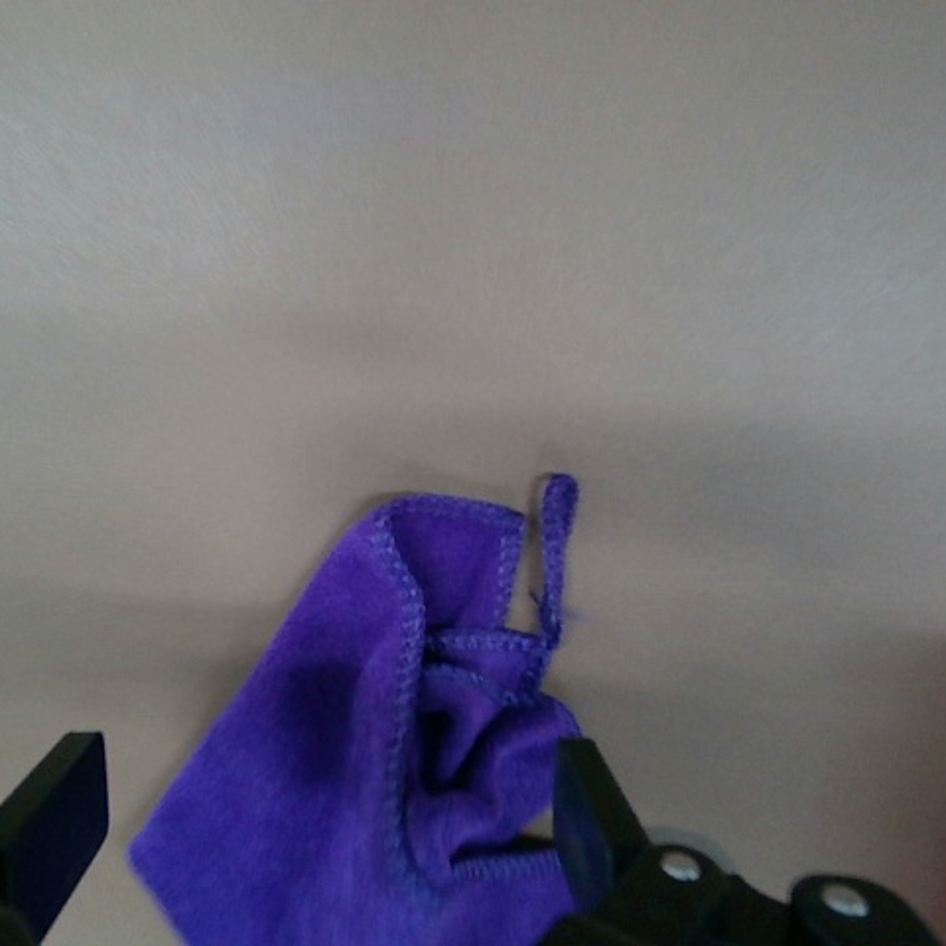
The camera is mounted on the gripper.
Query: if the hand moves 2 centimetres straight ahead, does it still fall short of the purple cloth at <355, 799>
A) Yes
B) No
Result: A)
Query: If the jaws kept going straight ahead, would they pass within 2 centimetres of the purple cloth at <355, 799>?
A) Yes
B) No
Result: B)
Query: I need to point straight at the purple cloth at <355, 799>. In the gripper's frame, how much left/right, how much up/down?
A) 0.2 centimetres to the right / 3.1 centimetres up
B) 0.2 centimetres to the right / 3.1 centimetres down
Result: B)
